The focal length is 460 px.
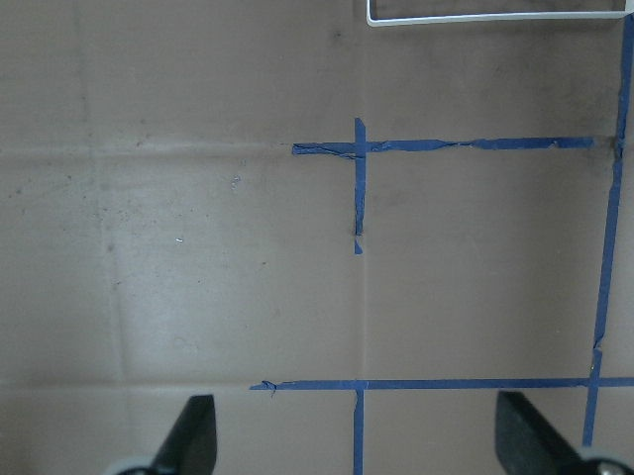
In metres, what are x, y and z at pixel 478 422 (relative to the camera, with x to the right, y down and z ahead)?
(0.167, 0.192, 0.480)

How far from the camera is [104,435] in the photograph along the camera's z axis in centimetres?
49.3

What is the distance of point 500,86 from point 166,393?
17.51 inches

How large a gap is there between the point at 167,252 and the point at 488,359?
1.108 feet

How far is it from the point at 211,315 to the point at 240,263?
0.062 meters

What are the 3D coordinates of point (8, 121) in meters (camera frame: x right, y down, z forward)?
(-0.291, -0.109, 0.429)

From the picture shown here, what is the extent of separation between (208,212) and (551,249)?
0.331 m

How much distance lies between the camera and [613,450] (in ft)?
1.584

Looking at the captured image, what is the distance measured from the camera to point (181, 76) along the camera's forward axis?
41.8cm

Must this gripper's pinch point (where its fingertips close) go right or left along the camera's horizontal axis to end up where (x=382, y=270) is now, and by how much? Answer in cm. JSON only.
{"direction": "right", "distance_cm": 5.1}

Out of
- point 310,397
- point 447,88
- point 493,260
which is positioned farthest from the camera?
point 310,397

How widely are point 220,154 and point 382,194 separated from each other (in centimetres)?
15.7

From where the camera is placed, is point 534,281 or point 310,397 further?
point 310,397

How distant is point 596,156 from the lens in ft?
1.392

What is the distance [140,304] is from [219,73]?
0.780ft

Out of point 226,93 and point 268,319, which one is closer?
point 226,93

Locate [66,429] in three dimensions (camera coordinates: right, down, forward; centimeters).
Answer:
(-27.1, 20.7, 49.2)

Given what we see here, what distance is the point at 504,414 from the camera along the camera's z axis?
0.138m

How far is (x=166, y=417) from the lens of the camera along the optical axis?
48.7 cm

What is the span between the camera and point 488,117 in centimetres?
42.0

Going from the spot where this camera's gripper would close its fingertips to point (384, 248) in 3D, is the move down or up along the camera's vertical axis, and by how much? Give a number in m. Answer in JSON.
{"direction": "up", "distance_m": 0.047}

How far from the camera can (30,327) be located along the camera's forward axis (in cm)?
46.9

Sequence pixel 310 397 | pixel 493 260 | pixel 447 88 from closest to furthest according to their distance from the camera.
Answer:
pixel 447 88 < pixel 493 260 < pixel 310 397

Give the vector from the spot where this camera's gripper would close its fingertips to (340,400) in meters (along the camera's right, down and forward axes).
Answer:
(0.010, 0.112, 0.318)

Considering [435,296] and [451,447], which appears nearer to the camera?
[435,296]

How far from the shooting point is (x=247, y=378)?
1.561 ft

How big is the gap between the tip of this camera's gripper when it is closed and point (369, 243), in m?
0.292
